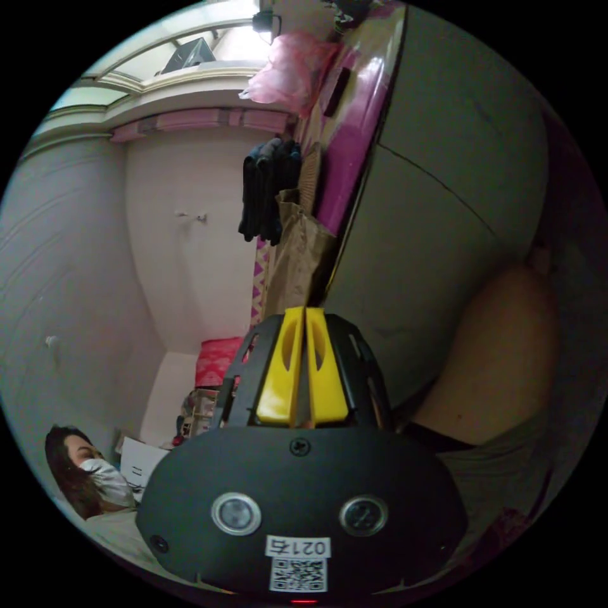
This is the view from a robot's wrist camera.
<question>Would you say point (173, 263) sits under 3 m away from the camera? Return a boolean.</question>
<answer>true</answer>
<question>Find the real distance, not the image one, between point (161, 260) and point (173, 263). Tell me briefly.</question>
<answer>Around 0.19 m, point to point.</answer>
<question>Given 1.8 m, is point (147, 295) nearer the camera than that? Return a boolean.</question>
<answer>false</answer>
